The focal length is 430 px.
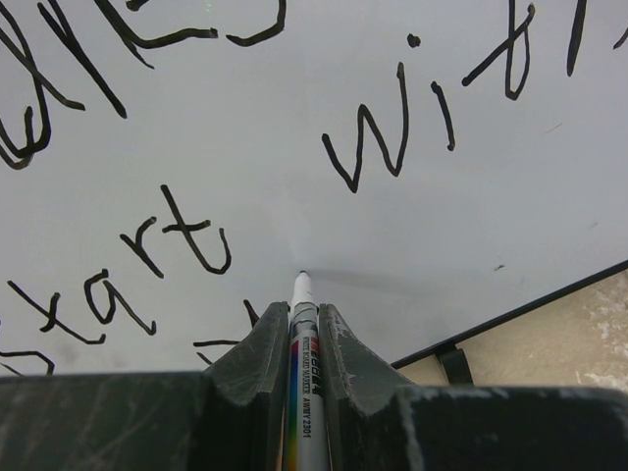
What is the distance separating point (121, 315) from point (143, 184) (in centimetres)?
7.1

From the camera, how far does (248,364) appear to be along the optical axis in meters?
0.088

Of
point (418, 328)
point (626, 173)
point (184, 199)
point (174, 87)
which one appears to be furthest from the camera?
point (418, 328)

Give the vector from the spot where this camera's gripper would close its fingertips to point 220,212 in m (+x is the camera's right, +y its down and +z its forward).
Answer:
(-0.037, -0.038, 0.034)

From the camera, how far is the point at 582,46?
0.163 m

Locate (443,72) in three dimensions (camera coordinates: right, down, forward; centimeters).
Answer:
(4.9, -6.2, 16.2)

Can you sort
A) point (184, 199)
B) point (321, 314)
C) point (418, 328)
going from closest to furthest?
point (321, 314) → point (184, 199) → point (418, 328)

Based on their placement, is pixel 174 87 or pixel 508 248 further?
pixel 508 248

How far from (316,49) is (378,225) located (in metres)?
0.080

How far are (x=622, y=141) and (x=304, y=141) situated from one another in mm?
141

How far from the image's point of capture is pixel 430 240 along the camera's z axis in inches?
8.00

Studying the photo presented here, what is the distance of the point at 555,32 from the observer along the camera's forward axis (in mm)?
159

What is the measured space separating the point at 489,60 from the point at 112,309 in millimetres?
195

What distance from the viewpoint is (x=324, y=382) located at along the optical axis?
0.318 feet

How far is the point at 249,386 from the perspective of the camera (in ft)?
0.247

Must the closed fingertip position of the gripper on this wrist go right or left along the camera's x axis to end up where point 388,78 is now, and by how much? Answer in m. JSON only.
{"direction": "right", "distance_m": 0.031}

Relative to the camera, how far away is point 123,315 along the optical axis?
20.3cm

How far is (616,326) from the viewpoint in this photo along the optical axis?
243 mm

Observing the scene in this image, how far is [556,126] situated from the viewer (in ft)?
0.589

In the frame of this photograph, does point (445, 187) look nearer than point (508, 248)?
Yes

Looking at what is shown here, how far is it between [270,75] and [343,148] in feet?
0.133

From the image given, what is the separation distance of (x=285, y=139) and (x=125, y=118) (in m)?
0.060

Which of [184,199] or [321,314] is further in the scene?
[184,199]

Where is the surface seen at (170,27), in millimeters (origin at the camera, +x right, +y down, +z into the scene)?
(-49, -70, 144)

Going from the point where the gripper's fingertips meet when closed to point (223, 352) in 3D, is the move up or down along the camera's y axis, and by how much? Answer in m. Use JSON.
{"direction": "down", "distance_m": 0.034}

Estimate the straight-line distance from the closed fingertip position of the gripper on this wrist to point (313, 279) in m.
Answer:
0.059

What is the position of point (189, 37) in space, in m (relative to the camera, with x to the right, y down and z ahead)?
(-0.043, -0.068, 0.146)
